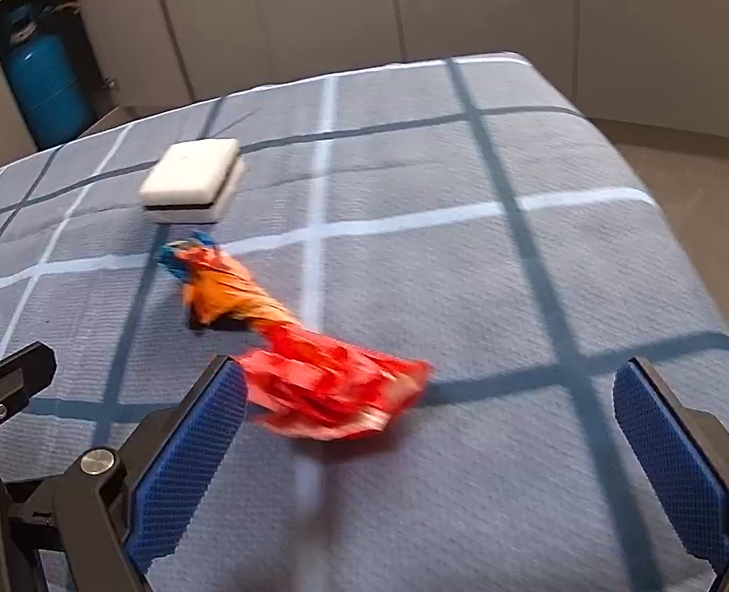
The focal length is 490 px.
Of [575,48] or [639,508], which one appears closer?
[639,508]

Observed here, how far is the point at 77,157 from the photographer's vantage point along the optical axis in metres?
0.411

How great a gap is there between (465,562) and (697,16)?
1085 millimetres

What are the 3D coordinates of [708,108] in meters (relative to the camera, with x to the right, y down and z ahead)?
(0.780, -0.410, 0.848)

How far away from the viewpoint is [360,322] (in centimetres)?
21.8

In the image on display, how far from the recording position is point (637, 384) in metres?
0.097

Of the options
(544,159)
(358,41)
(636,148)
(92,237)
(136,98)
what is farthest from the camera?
(136,98)

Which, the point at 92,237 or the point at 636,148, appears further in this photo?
the point at 636,148

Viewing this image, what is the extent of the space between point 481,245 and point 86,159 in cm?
38.2

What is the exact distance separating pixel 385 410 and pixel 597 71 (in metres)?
1.062

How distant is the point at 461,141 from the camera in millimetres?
298

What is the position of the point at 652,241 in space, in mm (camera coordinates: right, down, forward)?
(142, -24, 211)

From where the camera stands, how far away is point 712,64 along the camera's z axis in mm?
770

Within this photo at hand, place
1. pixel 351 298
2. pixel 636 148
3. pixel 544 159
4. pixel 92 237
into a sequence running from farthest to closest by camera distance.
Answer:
1. pixel 636 148
2. pixel 92 237
3. pixel 544 159
4. pixel 351 298

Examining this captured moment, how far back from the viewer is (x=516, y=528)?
0.143 metres

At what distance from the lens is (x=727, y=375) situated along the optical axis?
0.155 m

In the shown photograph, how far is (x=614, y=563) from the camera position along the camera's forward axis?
0.124 meters

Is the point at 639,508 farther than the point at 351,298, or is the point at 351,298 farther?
the point at 351,298

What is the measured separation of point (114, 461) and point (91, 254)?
262mm

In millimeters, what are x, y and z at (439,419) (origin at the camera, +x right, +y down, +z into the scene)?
(27, 47, 179)

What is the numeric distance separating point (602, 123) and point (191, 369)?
44.24 inches

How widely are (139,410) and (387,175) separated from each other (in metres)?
0.191

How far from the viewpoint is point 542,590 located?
12.6 cm
